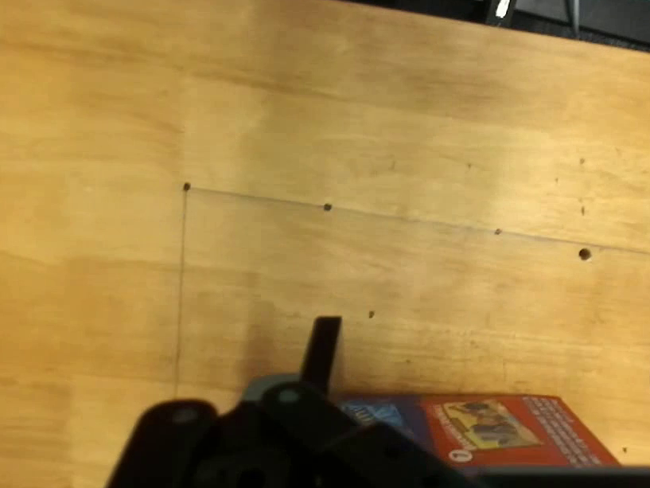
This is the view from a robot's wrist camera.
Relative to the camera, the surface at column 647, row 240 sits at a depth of 41.3 centimeters.
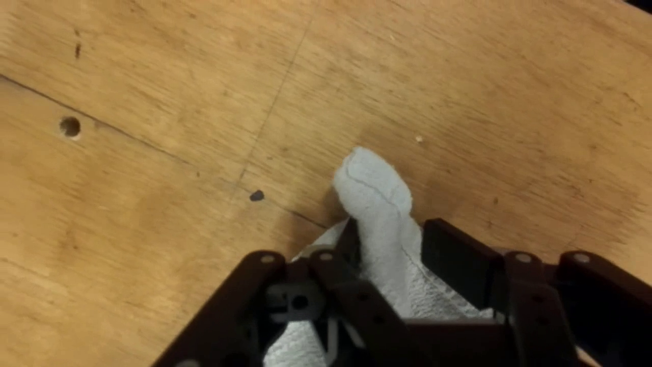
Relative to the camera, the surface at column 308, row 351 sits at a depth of 16.7 centimeters.
